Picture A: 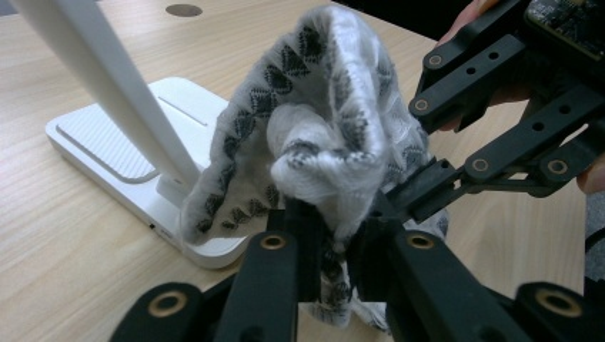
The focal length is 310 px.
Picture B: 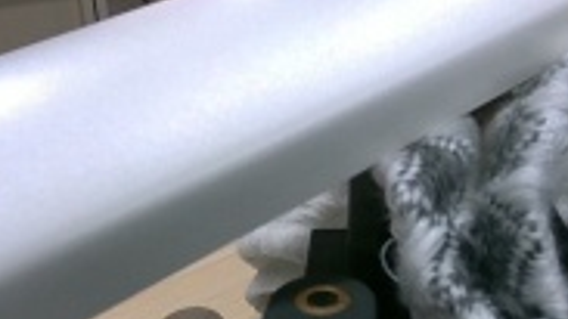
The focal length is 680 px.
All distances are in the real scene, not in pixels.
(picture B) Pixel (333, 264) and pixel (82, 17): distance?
about 165.4 centimetres
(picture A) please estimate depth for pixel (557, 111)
about 10.9 centimetres
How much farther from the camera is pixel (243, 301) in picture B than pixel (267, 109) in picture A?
45.2 centimetres
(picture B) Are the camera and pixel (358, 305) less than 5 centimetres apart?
nope
